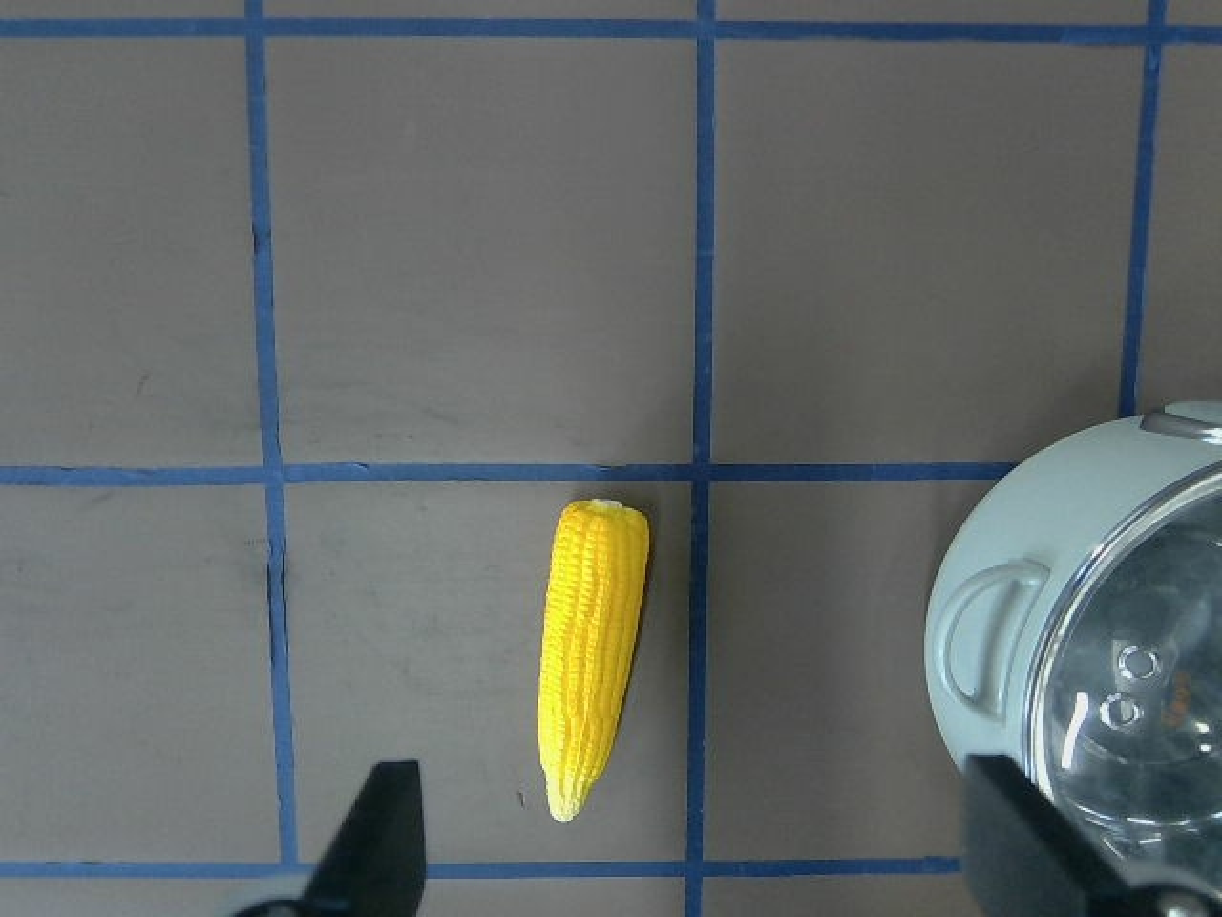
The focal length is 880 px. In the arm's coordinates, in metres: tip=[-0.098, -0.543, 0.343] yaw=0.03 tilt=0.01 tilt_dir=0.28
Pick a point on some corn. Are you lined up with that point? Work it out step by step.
Corn: at (600, 549)
Where the gripper would land: (634, 499)
Offset right in the picture ~ -0.020 m
Offset up in the picture ~ -0.018 m
Picture right, in the arm's axes = (cos(yaw), sin(yaw)) = (cos(0.03), sin(0.03)) = (1.000, 0.030)
Picture up, in the arm's axes = (-sin(yaw), cos(yaw)) = (-0.030, 1.000)
Move = offset right * picture right + offset up * picture up = -0.020 * (1.000, 0.030) + (-0.018) * (-0.030, 1.000) = (-0.019, -0.019) m
Goal = tip + move = (-0.098, -0.543) + (-0.019, -0.019) = (-0.117, -0.562) m
Length of the move = sqrt((-0.019)**2 + (-0.019)**2) = 0.027 m
Lined up (within 0.02 m)? 0.027 >= 0.02, so no
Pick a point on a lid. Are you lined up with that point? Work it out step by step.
Lid: at (1127, 686)
Where the gripper would land: (634, 499)
Offset right in the picture ~ 0.247 m
Offset up in the picture ~ -0.087 m
Picture right, in the arm's axes = (cos(yaw), sin(yaw)) = (cos(0.03), sin(0.03)) = (1.000, 0.030)
Picture up, in the arm's axes = (-sin(yaw), cos(yaw)) = (-0.030, 1.000)
Move = offset right * picture right + offset up * picture up = 0.247 * (1.000, 0.030) + (-0.087) * (-0.030, 1.000) = (0.250, -0.080) m
Goal = tip + move = (-0.098, -0.543) + (0.250, -0.080) = (0.152, -0.623) m
Length of the move = sqrt(0.250**2 + (-0.080)**2) = 0.262 m
Lined up (within 0.02 m)? 0.262 >= 0.02, so no
